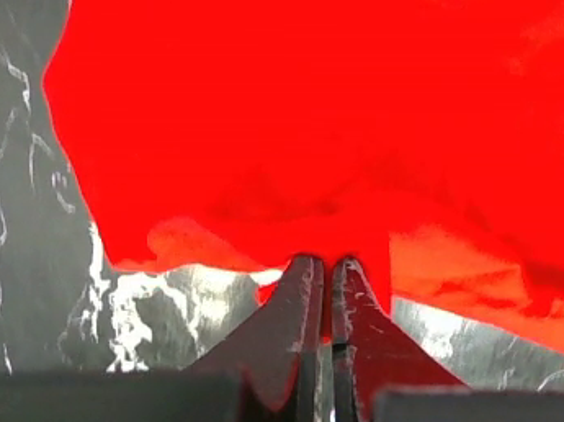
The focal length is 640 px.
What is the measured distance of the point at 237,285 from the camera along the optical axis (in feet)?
1.25

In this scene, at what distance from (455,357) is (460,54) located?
252 millimetres

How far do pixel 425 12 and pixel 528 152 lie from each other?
0.09 m

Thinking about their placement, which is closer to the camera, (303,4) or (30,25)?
(303,4)

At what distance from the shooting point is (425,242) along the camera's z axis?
0.33 meters

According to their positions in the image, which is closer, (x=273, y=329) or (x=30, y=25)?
(x=273, y=329)

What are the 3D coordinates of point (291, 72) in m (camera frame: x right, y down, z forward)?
(0.005, -0.071, 0.325)

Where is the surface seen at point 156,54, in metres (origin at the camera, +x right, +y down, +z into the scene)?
(-0.065, -0.082, 0.337)

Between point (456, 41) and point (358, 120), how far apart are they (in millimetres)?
63

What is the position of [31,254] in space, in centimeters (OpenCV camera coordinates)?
(-14.9, 2.6, 39.8)

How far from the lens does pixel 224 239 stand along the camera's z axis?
365 mm

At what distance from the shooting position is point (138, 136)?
35.4cm

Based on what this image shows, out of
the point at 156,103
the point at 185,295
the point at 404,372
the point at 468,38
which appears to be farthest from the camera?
the point at 185,295

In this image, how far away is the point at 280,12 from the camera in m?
0.32

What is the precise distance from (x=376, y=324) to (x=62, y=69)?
0.971ft

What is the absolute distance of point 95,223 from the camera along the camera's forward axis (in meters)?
0.37

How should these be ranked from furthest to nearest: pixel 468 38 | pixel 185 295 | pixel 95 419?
pixel 185 295 > pixel 468 38 > pixel 95 419

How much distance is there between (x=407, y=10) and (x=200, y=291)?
0.657 feet

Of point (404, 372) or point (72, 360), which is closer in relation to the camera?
point (404, 372)

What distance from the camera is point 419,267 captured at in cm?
34.3

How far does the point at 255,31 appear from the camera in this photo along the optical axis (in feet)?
1.05

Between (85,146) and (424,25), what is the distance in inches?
7.70

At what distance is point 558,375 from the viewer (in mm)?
367
